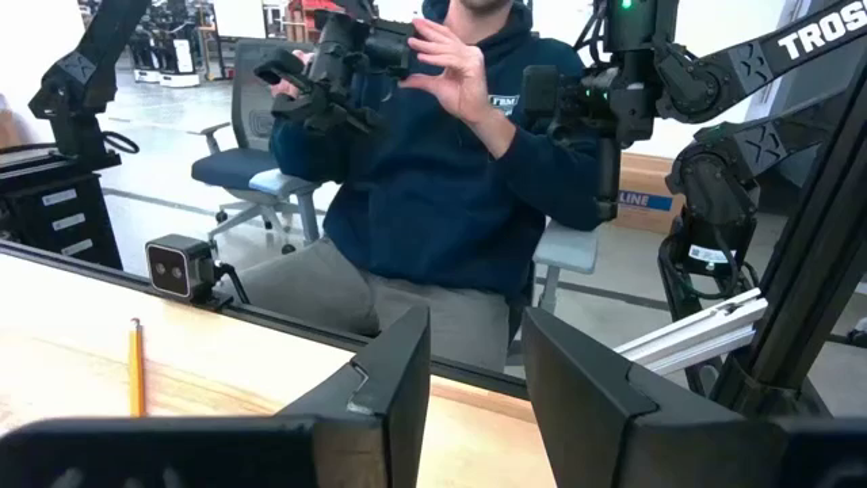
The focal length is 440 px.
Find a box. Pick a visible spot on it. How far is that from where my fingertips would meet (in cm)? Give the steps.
Where the fingertips would meet: at (478, 324), depth ≈ 11.0 cm
Box: at (648, 209), depth ≈ 214.3 cm
Ahead = object depth − fingertip depth = 214.3 − 11.0 = 203.3 cm
Right of the fingertips ≈ 102.5 cm
Down from the fingertips ≈ -20.8 cm
Distance = √(ahead² + right² + down²) = √(203.3² + 102.5² + (-20.8)²) = 228.6 cm
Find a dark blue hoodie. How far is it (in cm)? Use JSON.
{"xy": [435, 221], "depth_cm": 58.3}
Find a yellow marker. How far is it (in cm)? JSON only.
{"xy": [137, 340], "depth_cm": 36.8}
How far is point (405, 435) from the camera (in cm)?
7.0
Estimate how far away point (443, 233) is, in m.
0.58
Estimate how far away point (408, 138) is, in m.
0.57
